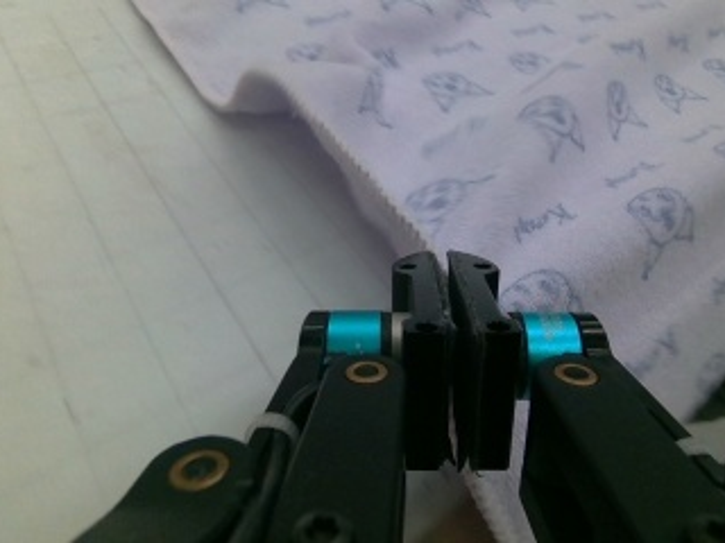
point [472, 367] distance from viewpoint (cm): 8
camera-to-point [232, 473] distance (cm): 6
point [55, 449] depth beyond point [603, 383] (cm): 4
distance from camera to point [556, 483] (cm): 7
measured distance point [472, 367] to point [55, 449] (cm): 9
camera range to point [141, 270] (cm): 14
